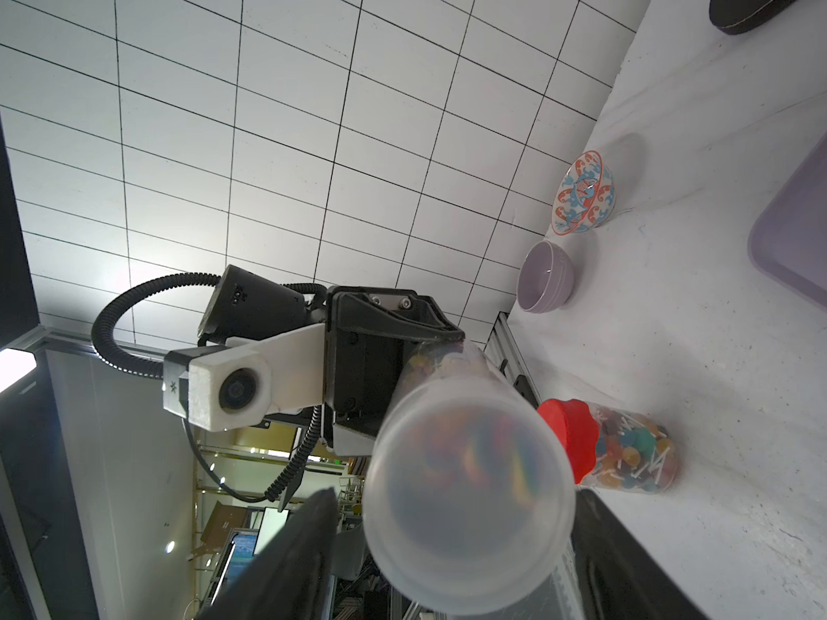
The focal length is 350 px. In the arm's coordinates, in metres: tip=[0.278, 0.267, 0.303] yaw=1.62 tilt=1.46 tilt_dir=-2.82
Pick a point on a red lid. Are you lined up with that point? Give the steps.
Red lid: at (567, 416)
Where the gripper would land if lowered vertically: (454, 507)
Error right in the picture ≈ -0.124 m, ignoring height (the point only appears right of the landing spot because of the viewpoint)
Error up in the picture ≈ 0.133 m
Picture right, in the arm's axes = (cos(yaw), sin(yaw)) = (cos(1.62), sin(1.62)) = (-0.049, 0.999)
Picture up, in the arm's axes = (-sin(yaw), cos(yaw)) = (-0.999, -0.049)
Move = error right × picture right + error up × picture up = -0.124 × (-0.049, 0.999) + 0.133 × (-0.999, -0.049) = (-0.127, -0.130) m
Goal = tip + move = (0.278, 0.267) + (-0.127, -0.130) = (0.151, 0.137) m
Distance to move = √((-0.127)² + (-0.130)²) = 0.182 m
Lined up (within 0.02 m)? 0.182 ≥ 0.02, so no
